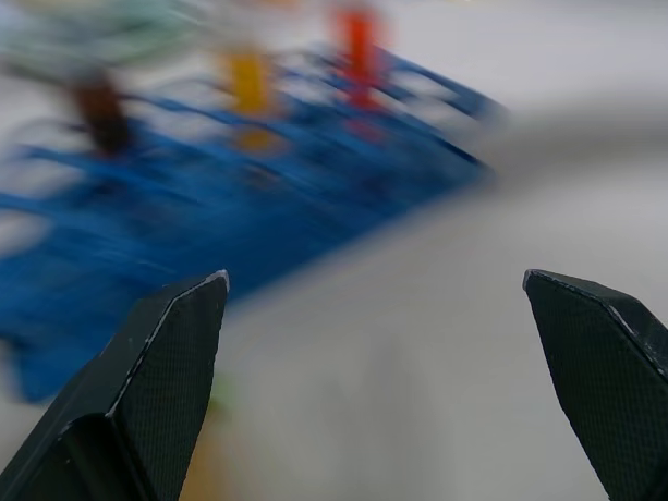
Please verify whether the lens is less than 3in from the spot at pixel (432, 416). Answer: nope
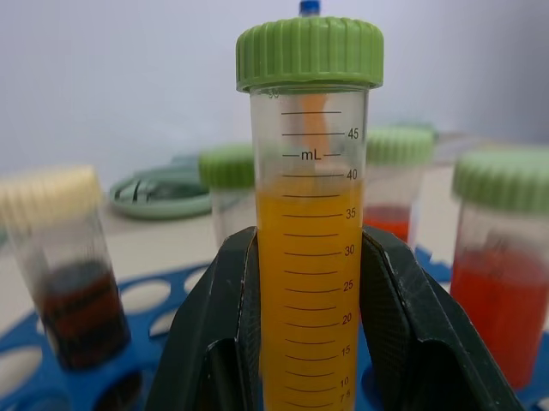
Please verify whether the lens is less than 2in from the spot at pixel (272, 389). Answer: nope
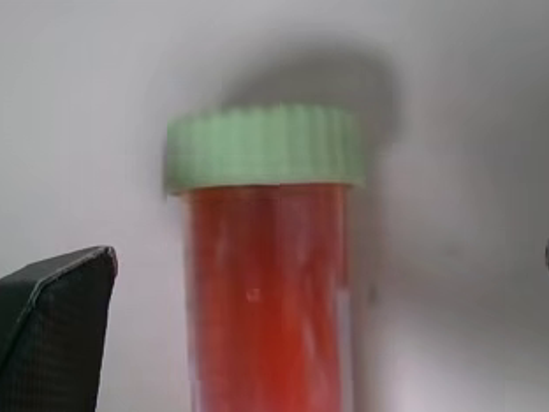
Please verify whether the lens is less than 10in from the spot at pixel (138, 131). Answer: yep
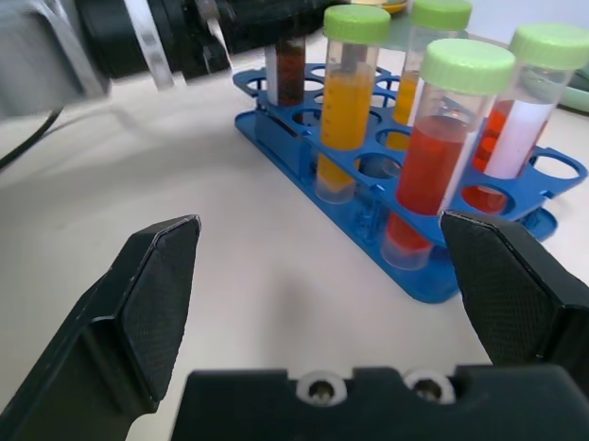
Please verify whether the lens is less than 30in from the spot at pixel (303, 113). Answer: yep
